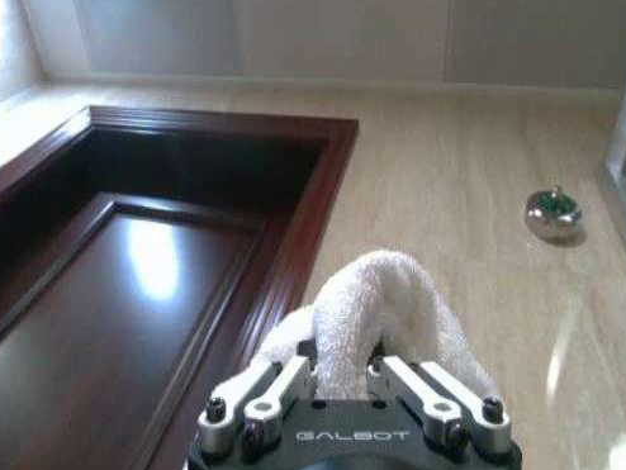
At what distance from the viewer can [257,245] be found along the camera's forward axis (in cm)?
93.9

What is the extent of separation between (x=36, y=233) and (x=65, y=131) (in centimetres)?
24.2

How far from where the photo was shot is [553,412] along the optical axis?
0.49 m

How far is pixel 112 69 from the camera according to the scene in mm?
1425

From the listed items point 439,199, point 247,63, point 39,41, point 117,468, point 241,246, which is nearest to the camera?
point 117,468

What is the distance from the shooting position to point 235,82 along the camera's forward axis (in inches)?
51.41

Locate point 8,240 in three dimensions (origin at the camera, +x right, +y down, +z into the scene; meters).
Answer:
(-0.706, 0.008, 0.953)

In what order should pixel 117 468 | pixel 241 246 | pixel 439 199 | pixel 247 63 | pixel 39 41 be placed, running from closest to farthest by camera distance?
pixel 117 468 < pixel 439 199 < pixel 241 246 < pixel 247 63 < pixel 39 41

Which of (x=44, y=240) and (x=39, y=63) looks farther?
(x=39, y=63)

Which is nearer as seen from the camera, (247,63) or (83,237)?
(83,237)

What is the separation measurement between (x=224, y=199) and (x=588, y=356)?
82.5 cm

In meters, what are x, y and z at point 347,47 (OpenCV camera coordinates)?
(0.099, -0.403, 1.160)

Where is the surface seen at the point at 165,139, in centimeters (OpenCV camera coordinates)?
(-39.5, -19.2, 109.7)

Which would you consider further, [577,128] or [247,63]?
[247,63]

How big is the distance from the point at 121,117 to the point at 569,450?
117.6cm

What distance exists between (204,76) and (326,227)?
774mm

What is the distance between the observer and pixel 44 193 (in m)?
1.03

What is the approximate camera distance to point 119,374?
2.353ft

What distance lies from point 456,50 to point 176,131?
763mm

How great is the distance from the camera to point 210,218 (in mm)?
1025

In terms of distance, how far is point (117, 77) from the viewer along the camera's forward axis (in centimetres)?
143.4

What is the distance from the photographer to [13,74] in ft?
4.62

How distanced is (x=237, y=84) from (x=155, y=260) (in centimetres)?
55.3
